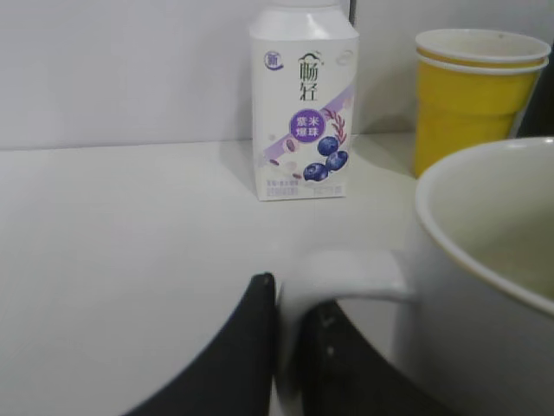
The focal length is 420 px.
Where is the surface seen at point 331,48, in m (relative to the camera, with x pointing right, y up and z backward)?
(0.027, 0.072, -0.212)

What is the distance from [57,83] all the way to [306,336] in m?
0.271

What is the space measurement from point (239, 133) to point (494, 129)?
0.173 metres

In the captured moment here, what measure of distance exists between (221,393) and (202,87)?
0.864 ft

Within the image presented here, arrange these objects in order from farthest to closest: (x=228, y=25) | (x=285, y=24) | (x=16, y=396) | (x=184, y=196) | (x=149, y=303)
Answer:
1. (x=228, y=25)
2. (x=184, y=196)
3. (x=285, y=24)
4. (x=149, y=303)
5. (x=16, y=396)

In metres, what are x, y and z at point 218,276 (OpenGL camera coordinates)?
(-0.027, -0.038, -0.195)

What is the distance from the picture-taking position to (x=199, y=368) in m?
0.075

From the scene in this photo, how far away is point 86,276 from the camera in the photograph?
7.65 inches

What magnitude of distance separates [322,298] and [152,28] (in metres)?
0.245

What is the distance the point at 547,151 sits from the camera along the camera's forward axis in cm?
11.8

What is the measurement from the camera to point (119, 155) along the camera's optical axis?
299 mm

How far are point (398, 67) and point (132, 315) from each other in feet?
0.833

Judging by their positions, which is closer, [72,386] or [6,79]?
[72,386]

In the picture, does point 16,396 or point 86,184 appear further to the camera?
point 86,184

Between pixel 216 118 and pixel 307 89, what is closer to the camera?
pixel 307 89

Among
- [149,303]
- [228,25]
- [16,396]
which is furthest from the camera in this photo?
[228,25]

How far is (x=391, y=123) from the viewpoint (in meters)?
0.342

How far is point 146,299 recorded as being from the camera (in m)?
0.183

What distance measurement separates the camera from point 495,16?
0.313m

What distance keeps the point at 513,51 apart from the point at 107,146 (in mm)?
277

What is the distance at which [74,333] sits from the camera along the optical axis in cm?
16.7

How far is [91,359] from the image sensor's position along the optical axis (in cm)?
15.7

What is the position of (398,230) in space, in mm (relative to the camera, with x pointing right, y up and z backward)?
(65, -20, -228)
